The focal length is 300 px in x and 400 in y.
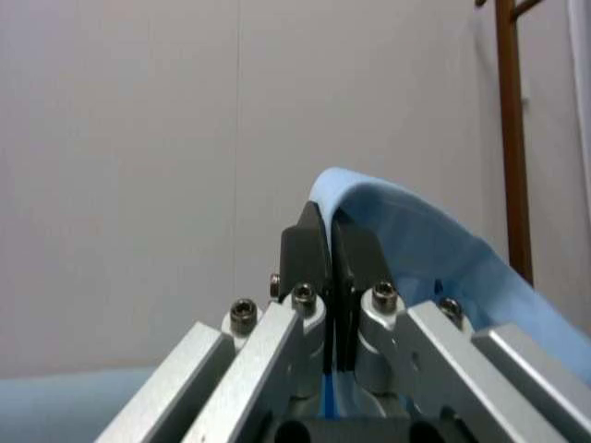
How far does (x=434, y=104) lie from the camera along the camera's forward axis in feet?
2.843

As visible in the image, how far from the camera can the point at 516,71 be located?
83.9 cm

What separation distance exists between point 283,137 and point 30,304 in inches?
22.77

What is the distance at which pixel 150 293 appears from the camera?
24.64 inches

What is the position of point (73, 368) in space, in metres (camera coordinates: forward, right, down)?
(0.575, -0.426, 0.211)

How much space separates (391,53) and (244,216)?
0.537m

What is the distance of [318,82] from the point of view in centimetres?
77.2

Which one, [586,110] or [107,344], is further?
[586,110]

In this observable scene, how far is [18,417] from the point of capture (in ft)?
1.752

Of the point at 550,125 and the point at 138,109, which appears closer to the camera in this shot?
the point at 138,109

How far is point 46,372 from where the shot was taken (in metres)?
0.563

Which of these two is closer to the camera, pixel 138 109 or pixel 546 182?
pixel 138 109

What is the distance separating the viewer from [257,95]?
72.5 cm

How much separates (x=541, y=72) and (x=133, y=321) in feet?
4.261

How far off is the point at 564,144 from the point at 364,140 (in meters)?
0.732

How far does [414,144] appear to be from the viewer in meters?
0.837

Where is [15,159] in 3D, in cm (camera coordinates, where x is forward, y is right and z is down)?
(58.1, -54.4, -9.5)

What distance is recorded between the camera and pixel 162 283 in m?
0.635

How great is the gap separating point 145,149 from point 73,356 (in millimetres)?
339

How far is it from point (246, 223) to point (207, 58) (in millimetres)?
306

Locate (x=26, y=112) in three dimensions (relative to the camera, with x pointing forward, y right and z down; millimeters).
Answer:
(592, -533, -168)
